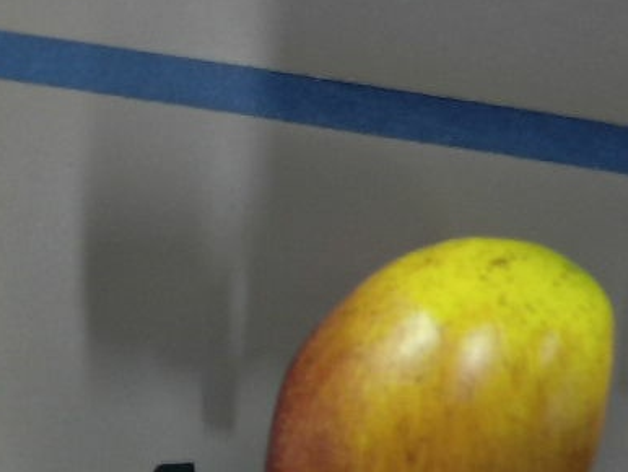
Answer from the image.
The spot at pixel (205,262) is how far from the camera (centimeters)?
16.8
7 centimeters: is the spot at pixel (230,313) farther than that from the camera? Return a boolean.
True
What distance separates the spot at pixel (230,313) from the spot at pixel (563,199) (centimeters)?
7.7
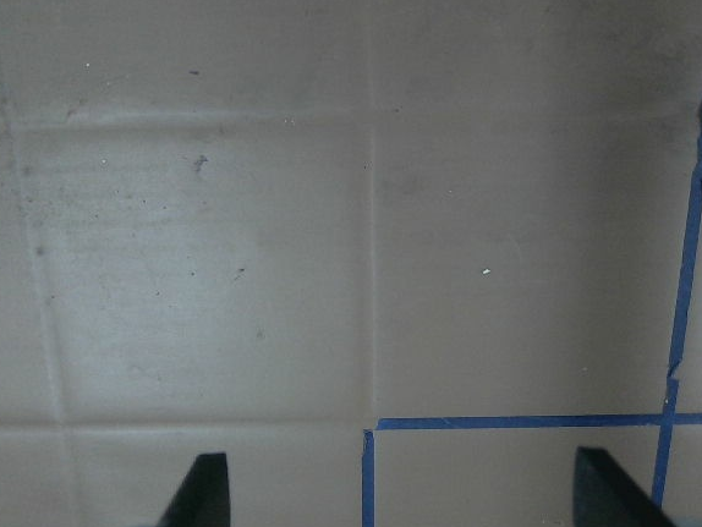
The spot at pixel (126,478) is how far from the camera (centimeters)?
47.3
30 centimeters: is the spot at pixel (701,179) farther than that from the camera? Return a boolean.
True
What distance separates the spot at pixel (126,478) from the spot at pixel (596,50) (centimeters)?
48.6
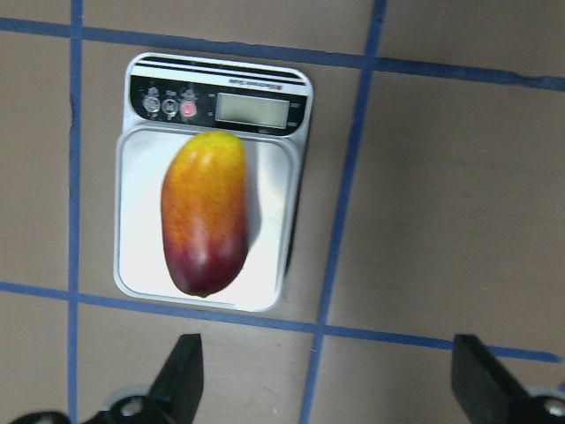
The spot at pixel (402,55) is how far from the camera (centimeters)?
32.7
80 centimeters: is the spot at pixel (325,374) farther than that from the camera? Return a boolean.
False
What distance separates the spot at pixel (402,55) from the spot at pixel (402,72) (centimeters)?
1.3
